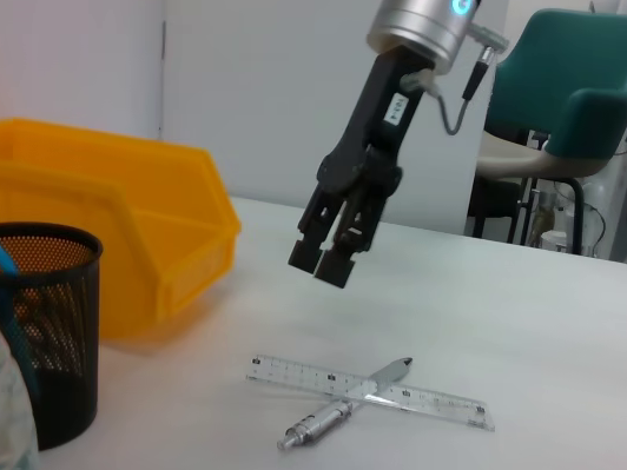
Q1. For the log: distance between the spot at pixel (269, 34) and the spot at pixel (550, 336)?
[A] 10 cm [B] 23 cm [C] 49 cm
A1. [C] 49 cm

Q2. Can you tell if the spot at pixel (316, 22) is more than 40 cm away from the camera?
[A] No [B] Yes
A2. [B] Yes

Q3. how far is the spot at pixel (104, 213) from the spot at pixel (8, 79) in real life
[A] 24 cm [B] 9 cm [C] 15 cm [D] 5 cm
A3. [A] 24 cm

